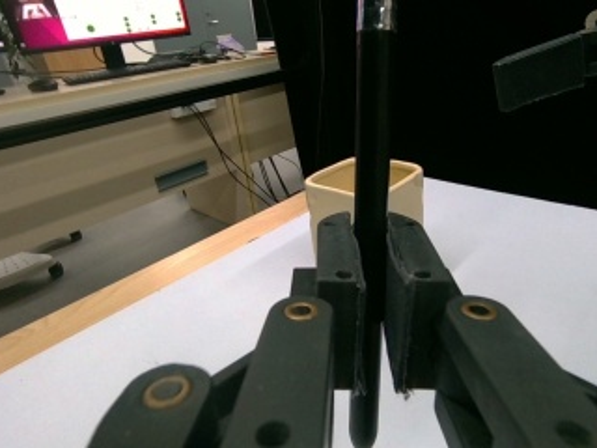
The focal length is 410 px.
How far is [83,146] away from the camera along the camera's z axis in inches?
51.24

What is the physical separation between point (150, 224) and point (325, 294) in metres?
2.162

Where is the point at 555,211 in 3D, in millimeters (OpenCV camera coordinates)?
(302, -14, 455)

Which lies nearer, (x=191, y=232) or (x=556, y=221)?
(x=556, y=221)

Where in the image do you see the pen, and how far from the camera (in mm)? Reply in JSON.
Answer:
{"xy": [372, 140], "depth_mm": 80}

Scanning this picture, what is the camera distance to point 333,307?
2.71 inches

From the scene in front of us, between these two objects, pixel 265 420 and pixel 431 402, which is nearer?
pixel 265 420

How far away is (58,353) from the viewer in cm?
36.3

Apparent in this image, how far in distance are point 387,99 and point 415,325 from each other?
0.043m

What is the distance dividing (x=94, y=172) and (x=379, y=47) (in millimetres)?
1446

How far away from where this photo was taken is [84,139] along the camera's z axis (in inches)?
51.19

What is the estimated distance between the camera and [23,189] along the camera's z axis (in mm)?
1240

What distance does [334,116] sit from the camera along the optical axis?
140.7cm

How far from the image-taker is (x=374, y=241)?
0.277 ft

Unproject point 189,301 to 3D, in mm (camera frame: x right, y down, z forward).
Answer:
(-106, 76, 404)

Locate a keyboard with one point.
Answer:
[133, 70]

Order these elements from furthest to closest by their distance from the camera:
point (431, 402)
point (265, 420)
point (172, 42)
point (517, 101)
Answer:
point (172, 42) → point (431, 402) → point (517, 101) → point (265, 420)

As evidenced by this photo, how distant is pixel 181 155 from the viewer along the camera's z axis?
1.522m

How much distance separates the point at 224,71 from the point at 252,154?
0.421m
